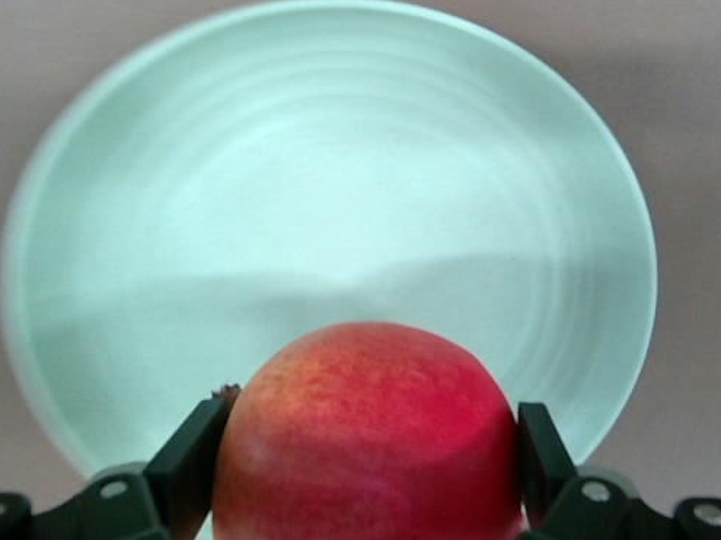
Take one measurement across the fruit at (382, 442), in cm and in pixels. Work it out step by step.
Physical size: about 7.0 cm
Opposite edges: (222, 442), (516, 442)
Size in the image = 516 - 222 = 294 px
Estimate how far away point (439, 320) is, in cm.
22.2
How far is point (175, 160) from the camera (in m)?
0.190
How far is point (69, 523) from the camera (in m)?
0.104
